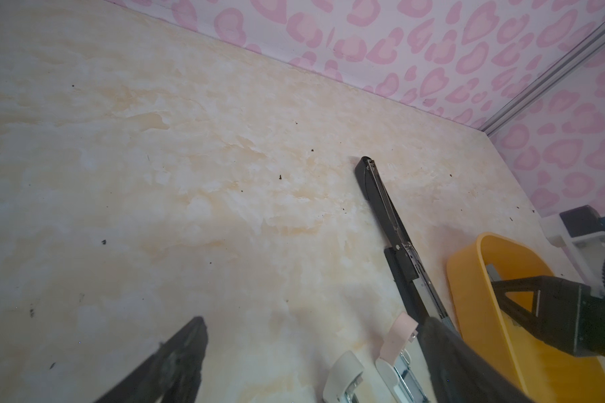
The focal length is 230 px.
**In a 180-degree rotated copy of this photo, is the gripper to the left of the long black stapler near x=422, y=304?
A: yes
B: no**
B

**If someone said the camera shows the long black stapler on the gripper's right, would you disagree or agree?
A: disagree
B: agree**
B

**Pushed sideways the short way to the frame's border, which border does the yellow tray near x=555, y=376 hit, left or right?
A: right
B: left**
A

